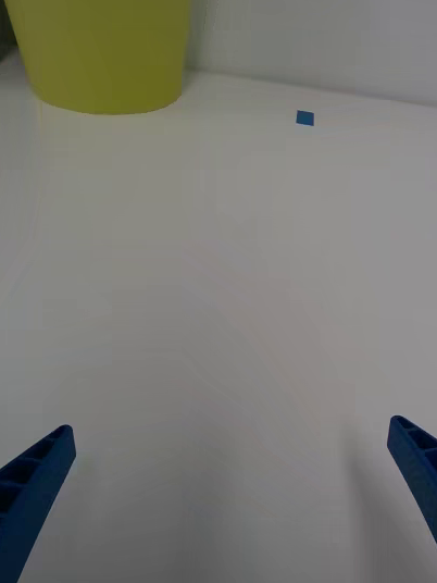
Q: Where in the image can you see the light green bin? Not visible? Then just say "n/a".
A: 98,38
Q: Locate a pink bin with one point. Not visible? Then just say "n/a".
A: n/a
